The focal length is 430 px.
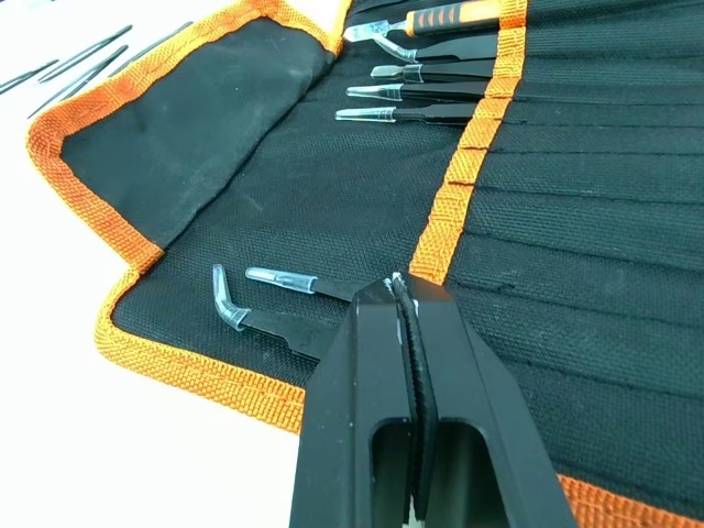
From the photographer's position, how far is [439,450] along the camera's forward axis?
0.199ft

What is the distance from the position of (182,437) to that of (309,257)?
0.184ft

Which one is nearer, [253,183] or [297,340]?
[297,340]

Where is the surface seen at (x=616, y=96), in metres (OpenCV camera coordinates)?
(0.085, -0.053, 0.139)

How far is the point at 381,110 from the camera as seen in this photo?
16.5 cm

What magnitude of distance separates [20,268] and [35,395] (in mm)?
64

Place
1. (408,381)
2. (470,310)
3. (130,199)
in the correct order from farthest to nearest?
(130,199) > (470,310) > (408,381)

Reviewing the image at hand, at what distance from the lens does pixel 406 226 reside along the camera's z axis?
12.4cm

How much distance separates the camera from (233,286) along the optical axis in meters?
0.128

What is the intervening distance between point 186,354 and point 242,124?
0.100 metres

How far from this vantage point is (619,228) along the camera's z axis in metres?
0.106

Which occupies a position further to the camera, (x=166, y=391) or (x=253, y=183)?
(x=253, y=183)

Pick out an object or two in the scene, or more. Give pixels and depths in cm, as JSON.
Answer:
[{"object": "orange strip", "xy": [468, 164], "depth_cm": 13.2}, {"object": "straight tweezers", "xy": [279, 281], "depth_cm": 12.1}]

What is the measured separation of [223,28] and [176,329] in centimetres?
13.5

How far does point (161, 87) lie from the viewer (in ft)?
0.544

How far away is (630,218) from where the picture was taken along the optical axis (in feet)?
0.351

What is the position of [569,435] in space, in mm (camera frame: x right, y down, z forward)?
(42, 34, 82)

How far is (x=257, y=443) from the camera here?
3.79 inches
